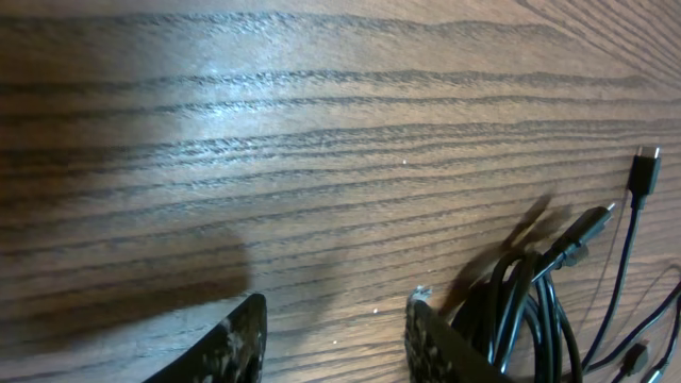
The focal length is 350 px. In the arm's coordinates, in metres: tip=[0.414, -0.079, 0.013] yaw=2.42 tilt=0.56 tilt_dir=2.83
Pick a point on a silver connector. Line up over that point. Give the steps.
Silver connector: pixel (649, 152)
Where the gripper would land: (305, 280)
Gap right in the image ≈ 0.246 m
Gap up in the image ≈ 0.030 m
Image right, in the arm's axes = (cos(yaw), sin(yaw)) = (cos(2.42), sin(2.42)) = (-0.751, 0.661)
Image up, in the arm's axes = (-sin(yaw), cos(yaw)) = (-0.661, -0.751)
Move = gap right × image right + gap up × image up = 0.246 × (-0.751, 0.661) + 0.030 × (-0.661, -0.751) = (-0.205, 0.140) m
Target = tip + move = (0.414, -0.079) + (-0.205, 0.140) = (0.209, 0.061) m
Distance to move = √((-0.205)² + 0.140²) = 0.248 m
Lined up to begin with (within 0.02 m)? 0.248 ≥ 0.02, so no
